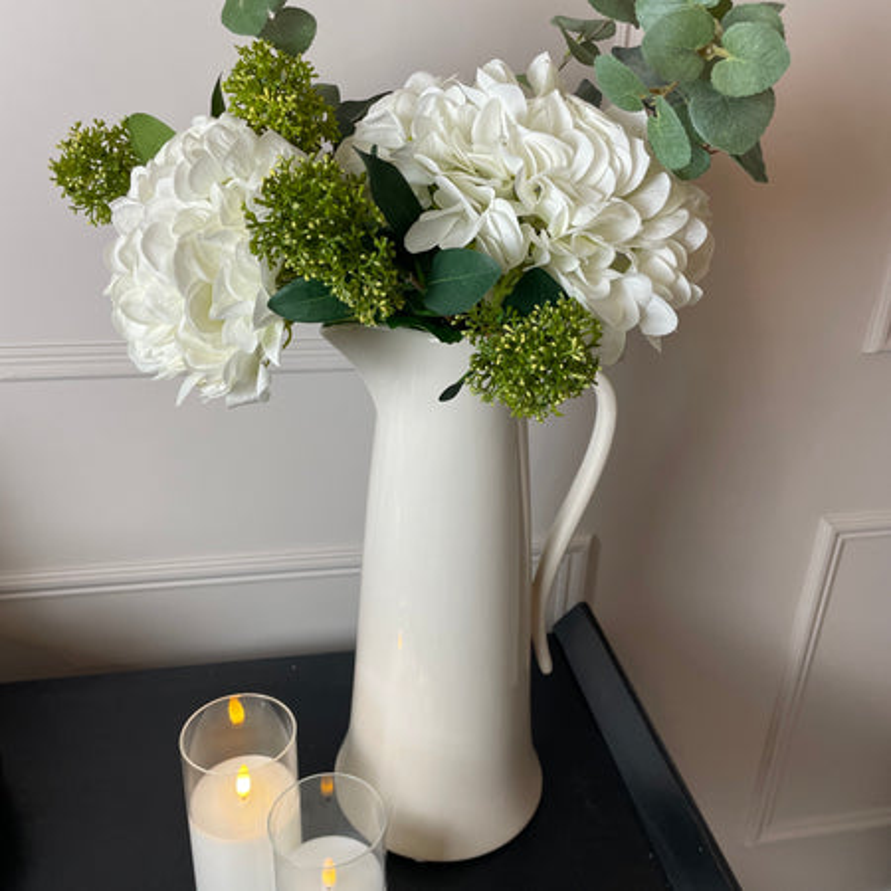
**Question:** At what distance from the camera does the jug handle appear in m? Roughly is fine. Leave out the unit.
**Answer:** 0.89

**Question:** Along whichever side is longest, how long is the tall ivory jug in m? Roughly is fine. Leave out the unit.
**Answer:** 0.31

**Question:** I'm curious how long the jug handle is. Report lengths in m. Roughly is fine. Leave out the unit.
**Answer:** 0.18

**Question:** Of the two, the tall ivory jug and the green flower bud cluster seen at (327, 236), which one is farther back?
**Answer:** tall ivory jug

